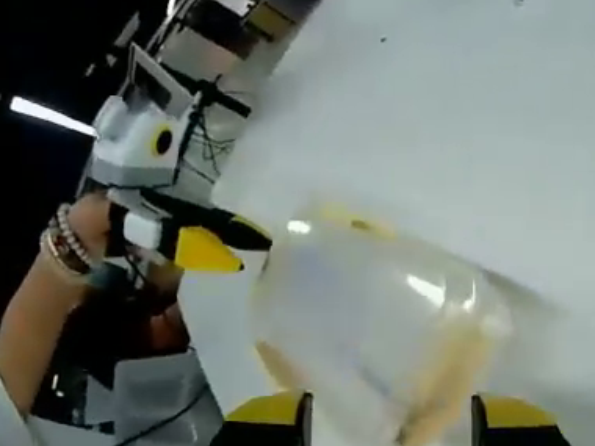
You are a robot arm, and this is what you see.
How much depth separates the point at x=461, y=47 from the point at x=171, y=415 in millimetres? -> 192 mm
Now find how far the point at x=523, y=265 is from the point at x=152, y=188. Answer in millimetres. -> 303 mm
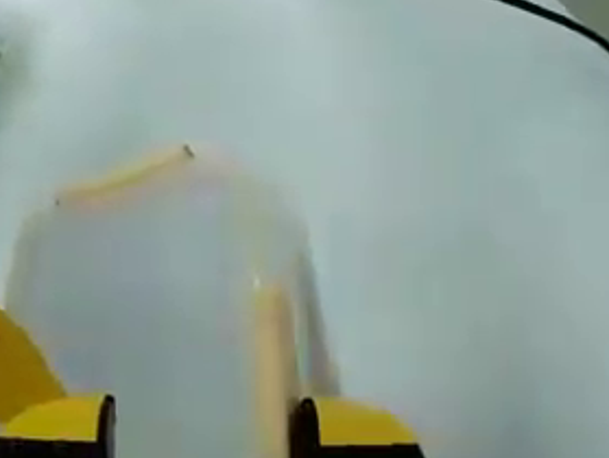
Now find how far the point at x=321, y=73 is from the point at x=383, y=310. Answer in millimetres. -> 145 mm
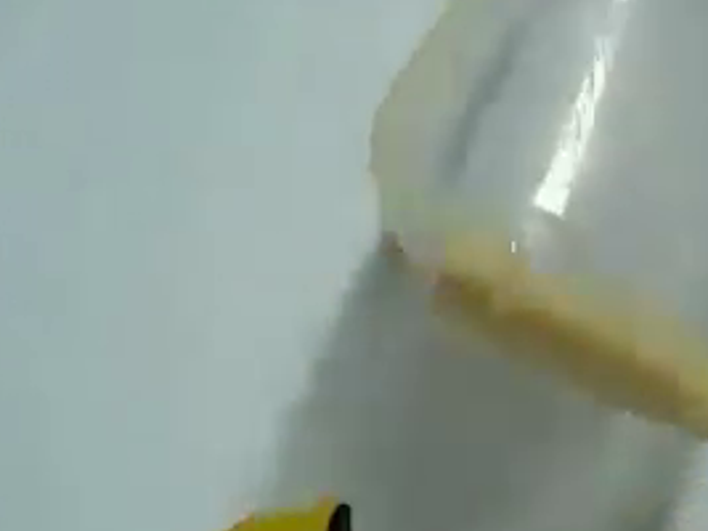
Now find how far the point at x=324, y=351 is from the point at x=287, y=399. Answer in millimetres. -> 18 mm
